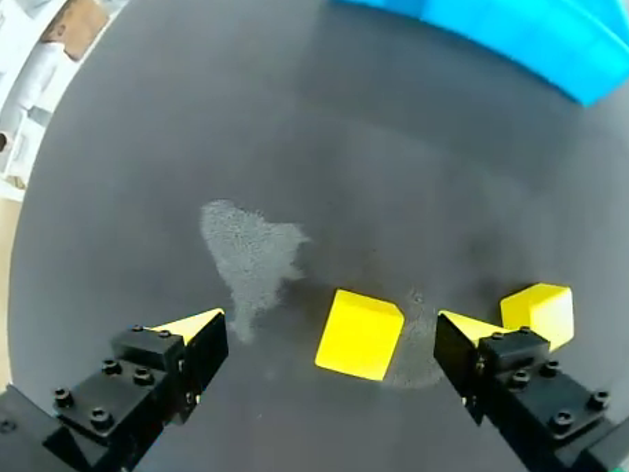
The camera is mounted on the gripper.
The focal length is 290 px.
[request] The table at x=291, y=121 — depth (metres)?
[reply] The table at x=291, y=121 sits about 0.151 m away.
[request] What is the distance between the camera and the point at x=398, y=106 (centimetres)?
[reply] 14.6 cm.
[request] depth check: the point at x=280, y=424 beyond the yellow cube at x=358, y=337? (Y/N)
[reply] Y
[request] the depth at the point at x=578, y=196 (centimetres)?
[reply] About 13.1 cm from the camera.
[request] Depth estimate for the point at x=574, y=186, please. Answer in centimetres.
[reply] I'd estimate 13.2 cm.
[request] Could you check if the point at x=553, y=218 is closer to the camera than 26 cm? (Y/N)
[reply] Y
